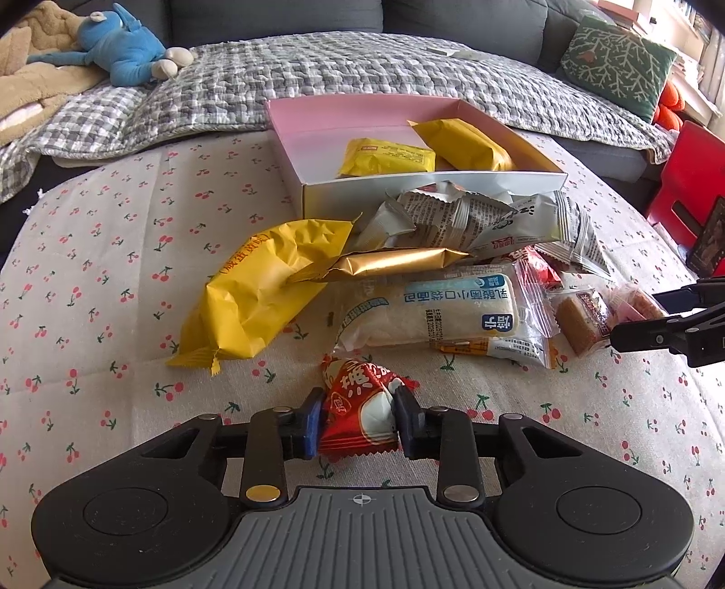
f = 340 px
Not the pixel distance, the real one: how far is the spot at pixel (171, 447) from the spot at pixel (397, 125) in m?
0.411 m.
Not the pixel distance, the real one: how far is the spot at pixel (280, 346) from the spot at pixel (190, 219) in m?
0.150 m.
Not the pixel distance, the real one: how far is the spot at pixel (439, 157) from the spot at pixel (612, 425) in m?
0.297 m.
Between the spot at pixel (399, 254) and the spot at pixel (171, 447), which is at greater depth?
The spot at pixel (399, 254).
What's the front-to-back distance from the spot at pixel (280, 346) to the spot at pixel (439, 157), relative to the camera in m?
0.139 m.
Which is at a greater distance from the camera, the spot at pixel (190, 219) or the spot at pixel (397, 125)?
The spot at pixel (397, 125).
